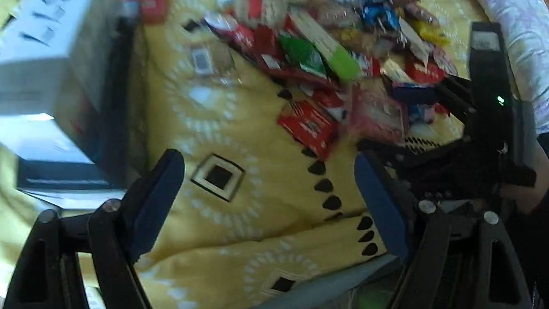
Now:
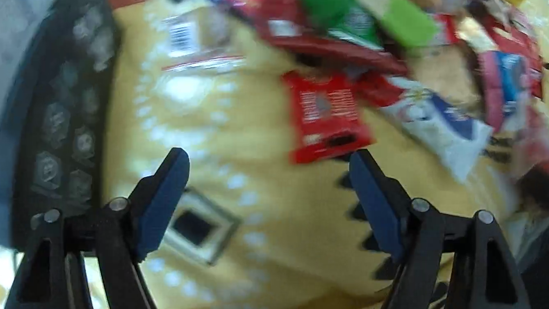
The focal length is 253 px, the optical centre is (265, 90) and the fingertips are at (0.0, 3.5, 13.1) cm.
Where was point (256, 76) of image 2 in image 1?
[250, 90]
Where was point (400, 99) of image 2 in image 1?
[341, 106]
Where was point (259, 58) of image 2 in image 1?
[252, 78]
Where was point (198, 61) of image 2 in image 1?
[211, 77]
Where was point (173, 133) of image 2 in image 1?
[198, 122]
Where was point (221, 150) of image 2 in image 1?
[230, 134]
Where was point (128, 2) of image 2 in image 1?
[150, 22]
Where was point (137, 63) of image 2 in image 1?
[164, 72]
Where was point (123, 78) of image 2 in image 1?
[154, 82]
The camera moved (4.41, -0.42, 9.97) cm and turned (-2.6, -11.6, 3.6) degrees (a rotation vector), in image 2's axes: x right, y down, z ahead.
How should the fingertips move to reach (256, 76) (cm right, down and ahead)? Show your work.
In image 1: (250, 90)
Lens distortion: small
Corrected for the turn = (250, 90) rotated by (2.6, 11.6, -3.6) degrees = (301, 78)
Shift in x = 301 - 256 = 45 px
Pixels from centre = 301 - 265 = 36 px
Depth = (focal length × move right - pixels from centre × move ahead) / shift = (253 × 4.41 - 36 × 9.97) / 45 = (1115.73 - 358.92) / 45 = 756.81 / 45 = 16.8 cm
Right of the camera = (x - centre x) × depth / focal length = (256 - 265) × 16.8 / 253 = -0.6 cm
Down from the camera = (y - centre y) × depth / focal length = (76 - 90) × 16.8 / 253 = -0.9 cm
Offset = (right, down, depth) - fingertips = (-0.6, -0.9, 16.8) - (0.0, 3.5, 13.1) = (-0.6, -4.4, 3.7) cm
Between the fingers? no
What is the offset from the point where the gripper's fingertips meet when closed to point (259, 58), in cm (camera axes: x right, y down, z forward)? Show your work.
In image 1: (252, 78)
Lens distortion: small
Corrected for the turn = (252, 78) rotated by (2.6, 11.6, -3.6) degrees = (302, 65)
Shift in x = 302 - 259 = 43 px
Pixels from centre = 302 - 265 = 37 px
Depth = (focal length × move right - pixels from centre × move ahead) / shift = (253 × 4.41 - 37 × 9.97) / 43 = (1115.73 - 368.89) / 43 = 746.84 / 43 = 17.4 cm
Right of the camera = (x - centre x) × depth / focal length = (259 - 265) × 17.4 / 253 = -0.4 cm
Down from the camera = (y - centre y) × depth / focal length = (58 - 90) × 17.4 / 253 = -2.2 cm
Offset = (right, down, depth) - fingertips = (-0.4, -2.2, 17.4) - (0.0, 3.5, 13.1) = (-0.4, -5.7, 4.3) cm
Between the fingers? no
